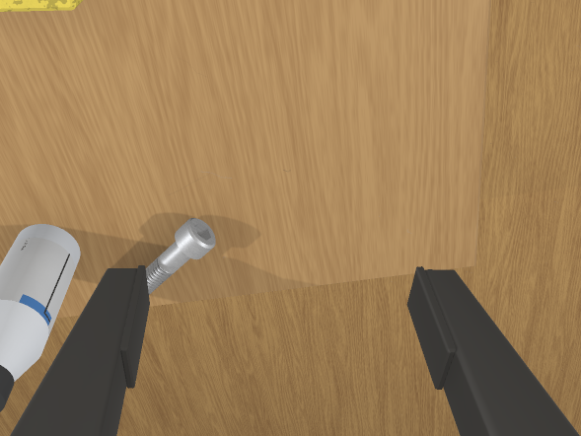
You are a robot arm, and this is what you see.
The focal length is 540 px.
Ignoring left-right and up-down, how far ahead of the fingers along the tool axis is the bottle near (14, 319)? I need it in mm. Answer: About 112 mm
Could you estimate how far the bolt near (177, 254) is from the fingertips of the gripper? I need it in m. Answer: About 0.236 m
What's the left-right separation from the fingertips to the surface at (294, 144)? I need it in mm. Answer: 24 mm to the right
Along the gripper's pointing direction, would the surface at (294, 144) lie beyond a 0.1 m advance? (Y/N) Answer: Y
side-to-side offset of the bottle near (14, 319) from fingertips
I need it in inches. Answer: 5.4 in to the left
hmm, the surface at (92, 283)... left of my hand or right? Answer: Left
